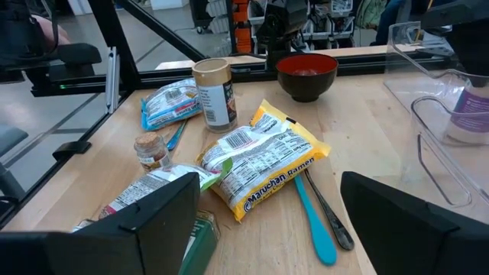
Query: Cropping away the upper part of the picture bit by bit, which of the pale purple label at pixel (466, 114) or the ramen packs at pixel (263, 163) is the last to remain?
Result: the ramen packs
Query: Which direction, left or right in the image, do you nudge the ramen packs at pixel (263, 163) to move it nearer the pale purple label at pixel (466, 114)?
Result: right
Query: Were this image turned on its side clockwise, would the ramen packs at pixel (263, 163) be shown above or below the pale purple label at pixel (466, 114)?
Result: above
